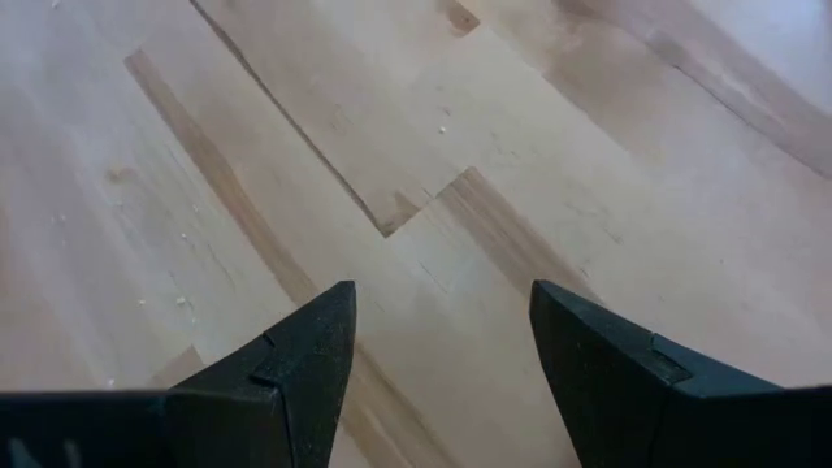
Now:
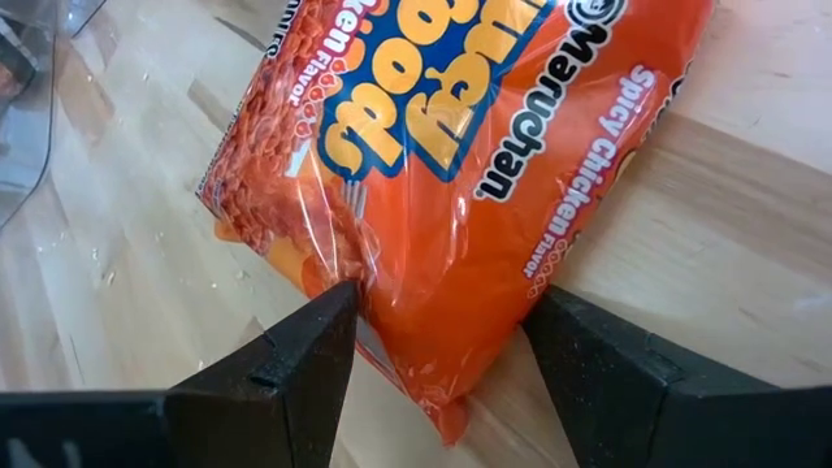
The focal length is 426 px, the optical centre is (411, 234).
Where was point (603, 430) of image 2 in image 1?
on the gripper
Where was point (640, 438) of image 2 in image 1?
on the gripper
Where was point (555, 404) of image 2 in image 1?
on the gripper
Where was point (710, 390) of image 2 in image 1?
on the gripper
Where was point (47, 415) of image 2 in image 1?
on the gripper
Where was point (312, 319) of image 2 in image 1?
on the gripper
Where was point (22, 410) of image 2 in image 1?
on the gripper
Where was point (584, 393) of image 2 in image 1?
on the gripper
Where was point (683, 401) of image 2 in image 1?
on the gripper
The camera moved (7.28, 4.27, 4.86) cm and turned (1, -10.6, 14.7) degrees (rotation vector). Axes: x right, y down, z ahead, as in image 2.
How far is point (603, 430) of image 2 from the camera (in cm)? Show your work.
In image 1: it moves with the camera, so can't triangulate
Depth by eye: about 7.6 cm
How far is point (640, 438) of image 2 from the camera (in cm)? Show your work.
In image 1: it moves with the camera, so can't triangulate
Depth by eye: about 6.7 cm
